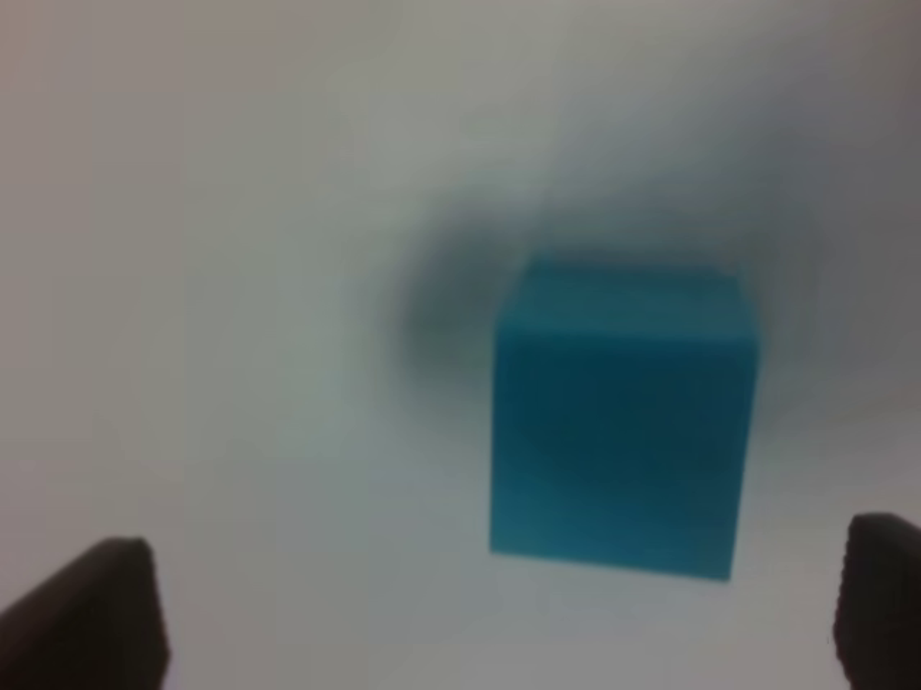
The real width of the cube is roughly 39 mm.
